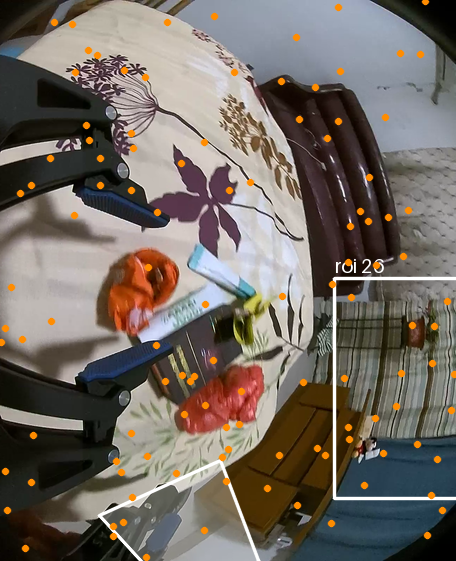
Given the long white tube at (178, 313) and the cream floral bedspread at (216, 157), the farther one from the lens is the cream floral bedspread.
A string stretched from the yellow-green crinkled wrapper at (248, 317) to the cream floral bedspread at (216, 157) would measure 0.187 meters.
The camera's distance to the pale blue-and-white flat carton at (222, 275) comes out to 0.212 meters.
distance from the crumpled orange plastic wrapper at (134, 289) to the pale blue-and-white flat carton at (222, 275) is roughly 0.102 meters
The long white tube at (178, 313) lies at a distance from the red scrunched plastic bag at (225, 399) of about 0.091 meters.
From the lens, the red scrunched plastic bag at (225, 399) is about 0.177 meters away.
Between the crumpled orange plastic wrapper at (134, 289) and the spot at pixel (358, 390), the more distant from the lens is the spot at pixel (358, 390).
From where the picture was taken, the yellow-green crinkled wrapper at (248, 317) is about 0.183 meters away.
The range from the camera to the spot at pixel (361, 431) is 1.000 meters.
